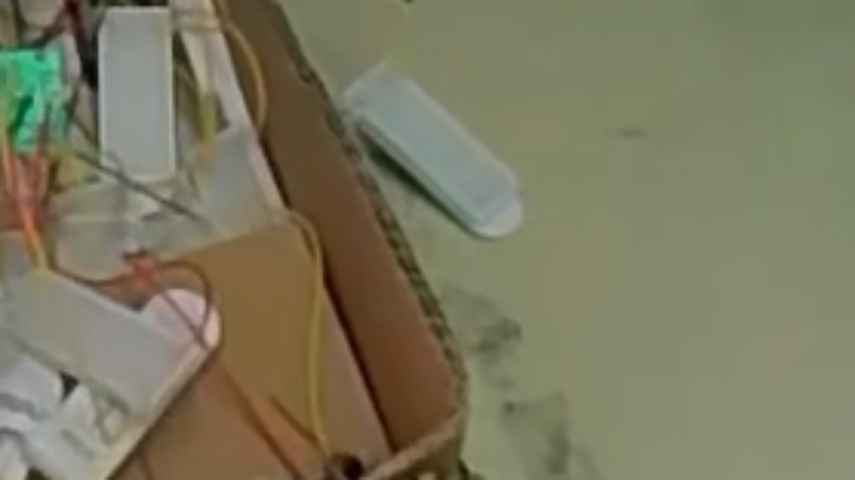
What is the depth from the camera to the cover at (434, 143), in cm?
52.6
